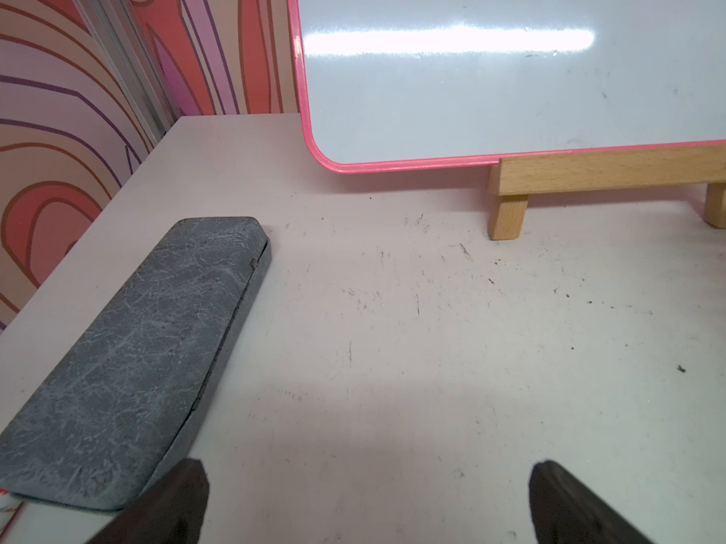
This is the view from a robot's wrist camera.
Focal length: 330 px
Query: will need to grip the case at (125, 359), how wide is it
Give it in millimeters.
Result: 79
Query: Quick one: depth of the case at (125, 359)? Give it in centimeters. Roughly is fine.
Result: 16
